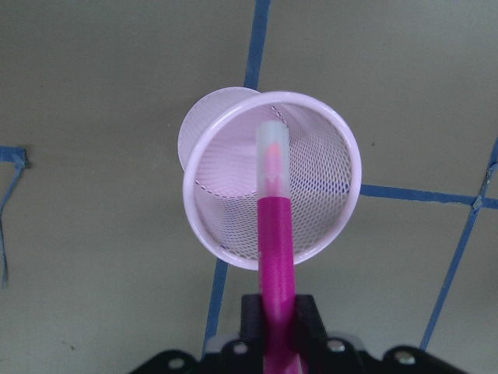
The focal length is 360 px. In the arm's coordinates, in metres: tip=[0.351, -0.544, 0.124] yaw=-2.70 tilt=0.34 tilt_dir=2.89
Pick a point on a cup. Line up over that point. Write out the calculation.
Cup: at (345, 167)
Spot straight below the gripper: (277, 320)
Error right in the image ≈ 0.048 m
Error up in the image ≈ 0.058 m
Image right, in the arm's axes = (cos(yaw), sin(yaw)) = (cos(-2.70), sin(-2.70)) = (-0.904, -0.427)
Image up, in the arm's axes = (-sin(yaw), cos(yaw)) = (0.427, -0.904)
Move = error right × image right + error up × image up = 0.048 × (-0.904, -0.427) + 0.058 × (0.427, -0.904) = (-0.019, -0.073) m
Target = tip + move = (0.351, -0.544) + (-0.019, -0.073) = (0.332, -0.617) m
Distance to move = √((-0.019)² + (-0.073)²) = 0.075 m
Lined up before moving (within 0.02 m)? 0.075 ≥ 0.02, so no
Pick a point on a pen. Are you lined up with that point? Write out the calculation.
Pen: at (276, 226)
Spot straight below the gripper: (277, 320)
Error right in the image ≈ 0.003 m
Error up in the image ≈ 0.041 m
Image right, in the arm's axes = (cos(yaw), sin(yaw)) = (cos(-2.70), sin(-2.70)) = (-0.904, -0.427)
Image up, in the arm's axes = (-sin(yaw), cos(yaw)) = (0.427, -0.904)
Move = error right × image right + error up × image up = 0.003 × (-0.904, -0.427) + 0.041 × (0.427, -0.904) = (0.015, -0.038) m
Target = tip + move = (0.351, -0.544) + (0.015, -0.038) = (0.366, -0.582) m
Distance to move = √(0.015² + (-0.038)²) = 0.041 m
Lined up (within 0.02 m)? 0.041 ≥ 0.02, so no
